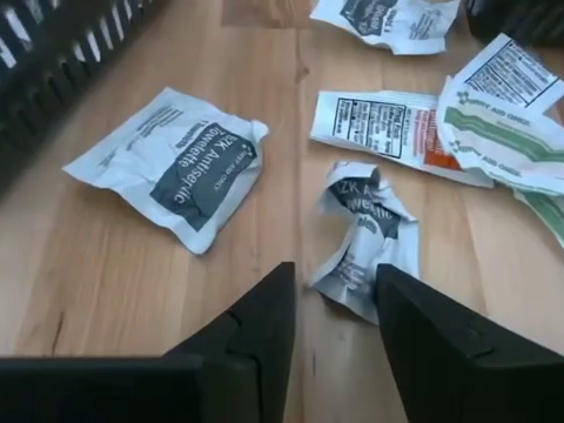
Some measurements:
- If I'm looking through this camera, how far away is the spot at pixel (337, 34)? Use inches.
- The camera is 6.1 inches from the spot at pixel (337, 34).
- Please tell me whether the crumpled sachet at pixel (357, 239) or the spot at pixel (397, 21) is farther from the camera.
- Farther: the spot at pixel (397, 21)
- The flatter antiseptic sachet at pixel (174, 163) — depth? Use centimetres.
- Maybe 12.2 centimetres.
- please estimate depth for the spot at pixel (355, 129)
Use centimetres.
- Estimated at 13.2 centimetres.
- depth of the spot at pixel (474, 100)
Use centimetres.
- Somewhere near 12.7 centimetres.
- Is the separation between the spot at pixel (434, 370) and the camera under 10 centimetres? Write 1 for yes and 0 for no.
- 1
